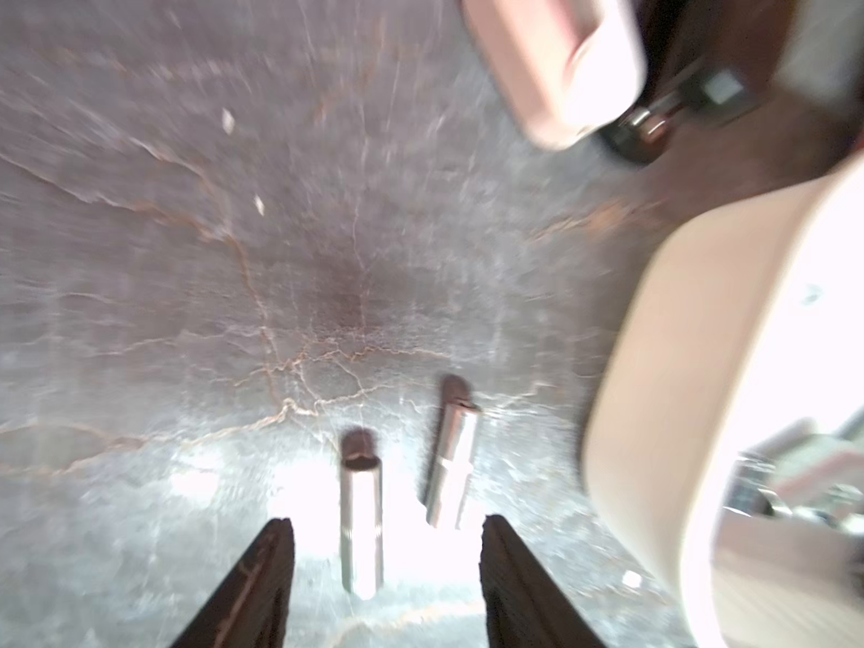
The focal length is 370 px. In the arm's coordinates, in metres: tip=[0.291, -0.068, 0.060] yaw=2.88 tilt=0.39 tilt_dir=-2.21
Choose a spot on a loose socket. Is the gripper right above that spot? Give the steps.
Loose socket: pixel (361, 512)
Going straight down, the gripper lands at: (364, 440)
Offset right in the image ≈ -0.003 m
Offset up in the image ≈ -0.020 m
Image right, in the arm's axes = (cos(yaw), sin(yaw)) = (cos(2.88), sin(2.88)) = (-0.966, 0.259)
Image up, in the arm's axes = (-sin(yaw), cos(yaw)) = (-0.259, -0.966)
Move = offset right × image right + offset up × image up = -0.003 × (-0.966, 0.259) + (-0.020) × (-0.259, -0.966) = (0.008, 0.019) m
Target = tip + move = (0.291, -0.068) + (0.008, 0.019) = (0.299, -0.049) m
Length of the move = √(0.008² + 0.019²) = 0.021 m
Lined up (within 0.02 m)? 0.021 ≥ 0.02, so no
